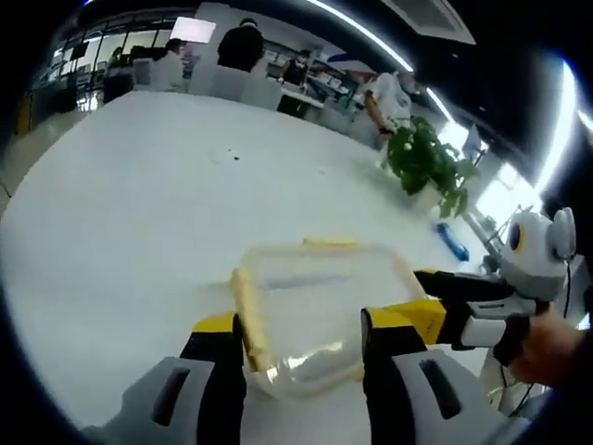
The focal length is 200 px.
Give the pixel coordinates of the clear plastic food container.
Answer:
[320, 311]

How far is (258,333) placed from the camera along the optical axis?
89 mm

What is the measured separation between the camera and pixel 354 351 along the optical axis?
160 mm

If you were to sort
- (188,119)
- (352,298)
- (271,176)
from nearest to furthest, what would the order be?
1. (352,298)
2. (271,176)
3. (188,119)

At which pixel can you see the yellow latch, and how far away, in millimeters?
(248,315), 95 millimeters

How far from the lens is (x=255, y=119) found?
0.604m

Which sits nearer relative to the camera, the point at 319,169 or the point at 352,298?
the point at 352,298

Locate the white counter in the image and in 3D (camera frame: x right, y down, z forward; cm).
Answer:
(139,213), at (-18.9, -1.0, 16.9)

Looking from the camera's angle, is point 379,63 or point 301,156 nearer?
point 301,156

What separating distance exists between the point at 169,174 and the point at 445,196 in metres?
0.732

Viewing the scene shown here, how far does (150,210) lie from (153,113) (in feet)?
1.376

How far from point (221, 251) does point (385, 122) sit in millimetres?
1302

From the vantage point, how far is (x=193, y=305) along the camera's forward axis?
138 millimetres

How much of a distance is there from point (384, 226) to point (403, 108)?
47.80 inches

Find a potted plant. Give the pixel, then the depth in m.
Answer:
(428, 162), 0.479 m

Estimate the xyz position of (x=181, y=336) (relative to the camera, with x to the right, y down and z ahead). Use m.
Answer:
(-0.096, 0.091, 0.113)

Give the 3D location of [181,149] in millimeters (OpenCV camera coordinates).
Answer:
(-223, -133, 293)

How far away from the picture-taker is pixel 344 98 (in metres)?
3.402

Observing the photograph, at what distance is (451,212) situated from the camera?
0.585 m

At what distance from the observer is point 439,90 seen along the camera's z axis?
10.210ft

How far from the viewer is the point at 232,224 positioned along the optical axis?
22.6 cm
